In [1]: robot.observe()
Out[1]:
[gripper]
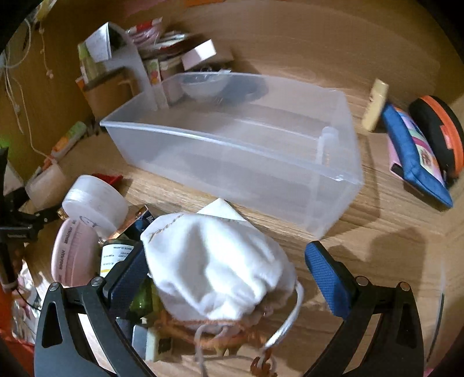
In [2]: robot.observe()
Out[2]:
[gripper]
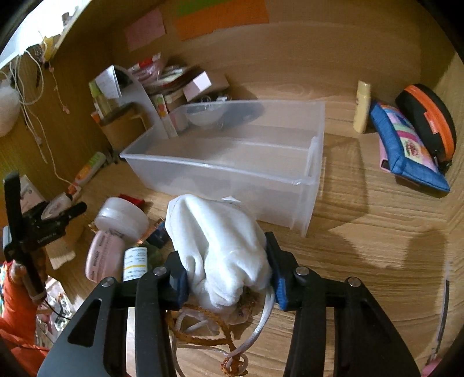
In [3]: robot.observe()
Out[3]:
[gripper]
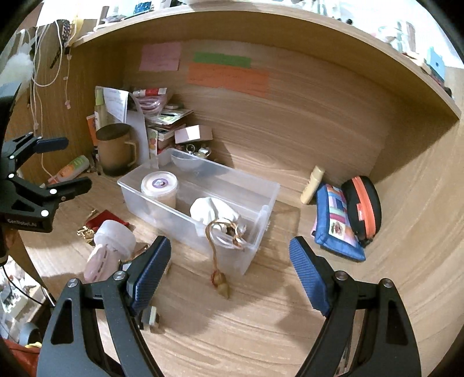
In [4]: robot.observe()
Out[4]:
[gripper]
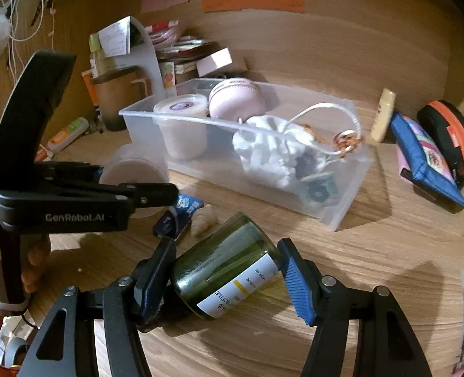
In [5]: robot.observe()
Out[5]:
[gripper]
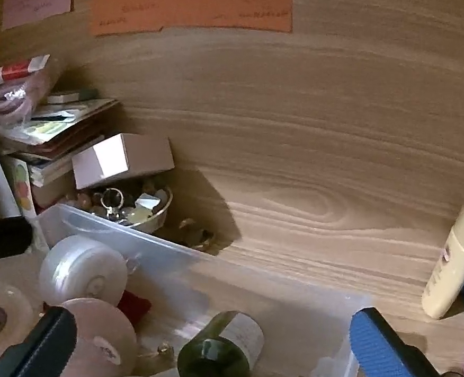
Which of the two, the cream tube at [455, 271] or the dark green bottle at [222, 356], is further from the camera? The cream tube.
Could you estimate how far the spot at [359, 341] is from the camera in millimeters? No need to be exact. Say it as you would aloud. Ninety-seven millimetres.
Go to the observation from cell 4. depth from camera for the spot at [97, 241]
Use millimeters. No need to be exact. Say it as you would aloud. One hundred fifty-one millimetres.
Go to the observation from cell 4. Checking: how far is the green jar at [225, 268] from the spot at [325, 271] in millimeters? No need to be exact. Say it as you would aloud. Ninety-five millimetres.
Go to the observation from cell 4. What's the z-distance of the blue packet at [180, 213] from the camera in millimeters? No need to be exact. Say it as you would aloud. One hundred sixty-nine millimetres.
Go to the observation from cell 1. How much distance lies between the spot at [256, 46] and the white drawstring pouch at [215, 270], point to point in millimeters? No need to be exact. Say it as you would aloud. Three hundred sixty millimetres.
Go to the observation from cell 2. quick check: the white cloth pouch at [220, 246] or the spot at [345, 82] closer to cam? The white cloth pouch at [220, 246].
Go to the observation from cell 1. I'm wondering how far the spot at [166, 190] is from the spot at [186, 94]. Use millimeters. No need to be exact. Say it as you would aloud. One hundred ninety-three millimetres.
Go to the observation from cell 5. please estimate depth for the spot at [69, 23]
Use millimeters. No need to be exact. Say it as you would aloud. Three hundred five millimetres.
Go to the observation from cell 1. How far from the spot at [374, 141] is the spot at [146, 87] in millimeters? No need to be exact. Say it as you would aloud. Four hundred twenty-eight millimetres.
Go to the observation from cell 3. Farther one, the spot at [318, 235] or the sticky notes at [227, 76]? The sticky notes at [227, 76].
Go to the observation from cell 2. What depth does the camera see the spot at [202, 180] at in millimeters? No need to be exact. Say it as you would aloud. One hundred eighty-one millimetres.
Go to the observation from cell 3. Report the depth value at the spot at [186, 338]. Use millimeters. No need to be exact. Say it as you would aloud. One hundred sixty-nine millimetres.
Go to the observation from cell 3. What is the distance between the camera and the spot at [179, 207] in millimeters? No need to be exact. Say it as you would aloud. Three hundred fifty-one millimetres.
